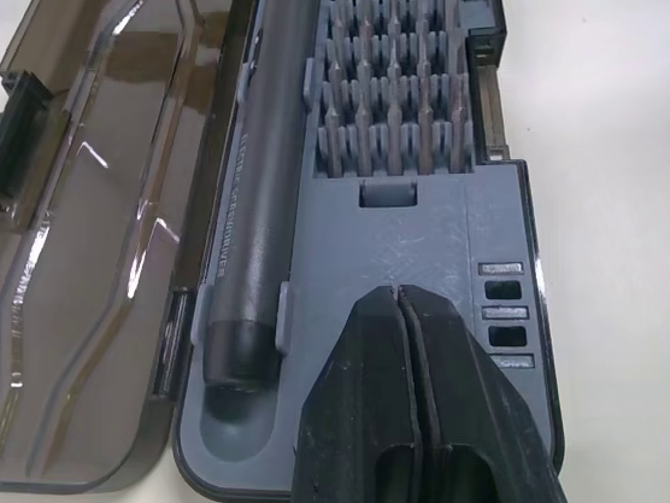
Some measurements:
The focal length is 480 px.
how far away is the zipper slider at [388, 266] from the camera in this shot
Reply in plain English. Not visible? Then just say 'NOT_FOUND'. NOT_FOUND
